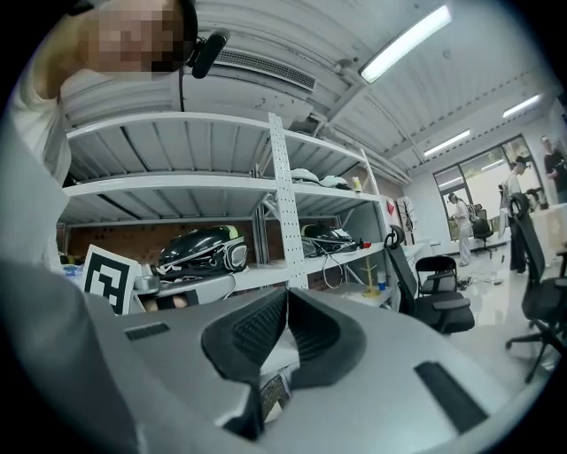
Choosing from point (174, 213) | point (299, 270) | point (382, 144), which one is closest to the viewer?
point (299, 270)

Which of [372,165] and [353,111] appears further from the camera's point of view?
[372,165]

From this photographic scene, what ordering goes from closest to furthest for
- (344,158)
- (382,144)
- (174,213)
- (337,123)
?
(174,213) → (344,158) → (337,123) → (382,144)

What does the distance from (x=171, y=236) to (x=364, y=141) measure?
3307mm

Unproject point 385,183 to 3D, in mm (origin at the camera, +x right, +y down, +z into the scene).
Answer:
(2667, -1095, 3055)

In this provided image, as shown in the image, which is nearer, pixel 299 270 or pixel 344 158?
pixel 299 270

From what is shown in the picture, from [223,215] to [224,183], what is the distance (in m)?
0.584

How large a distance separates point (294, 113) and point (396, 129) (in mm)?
2152

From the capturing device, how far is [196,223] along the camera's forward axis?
0.986 m

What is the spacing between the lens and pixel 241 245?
2.020ft

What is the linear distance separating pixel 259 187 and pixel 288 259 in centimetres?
35.0

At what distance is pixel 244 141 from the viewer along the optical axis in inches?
32.66

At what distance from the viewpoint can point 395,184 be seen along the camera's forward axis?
11.171ft

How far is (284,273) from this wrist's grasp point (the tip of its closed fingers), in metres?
0.476

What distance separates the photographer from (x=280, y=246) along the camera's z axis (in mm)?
1265

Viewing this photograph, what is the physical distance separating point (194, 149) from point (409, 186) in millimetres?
5335

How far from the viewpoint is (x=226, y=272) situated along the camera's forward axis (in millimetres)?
508

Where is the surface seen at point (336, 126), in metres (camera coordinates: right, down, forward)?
(0.811, -1.615, 1.857)

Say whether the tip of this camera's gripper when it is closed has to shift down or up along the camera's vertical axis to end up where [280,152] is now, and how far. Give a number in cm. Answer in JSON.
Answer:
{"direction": "up", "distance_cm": 45.1}

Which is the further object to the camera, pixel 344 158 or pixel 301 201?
pixel 344 158

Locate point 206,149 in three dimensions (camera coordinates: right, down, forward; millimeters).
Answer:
(-592, -545, 820)

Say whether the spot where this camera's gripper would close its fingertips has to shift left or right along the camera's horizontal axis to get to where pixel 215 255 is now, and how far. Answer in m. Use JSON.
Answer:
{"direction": "left", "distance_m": 0.286}

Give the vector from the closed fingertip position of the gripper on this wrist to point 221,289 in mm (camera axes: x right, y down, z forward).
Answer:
(-81, 35, 49)

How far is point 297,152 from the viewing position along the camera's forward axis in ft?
3.354

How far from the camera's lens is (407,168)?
316.0 centimetres

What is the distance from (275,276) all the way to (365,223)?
1.199 meters

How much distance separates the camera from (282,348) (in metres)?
0.528
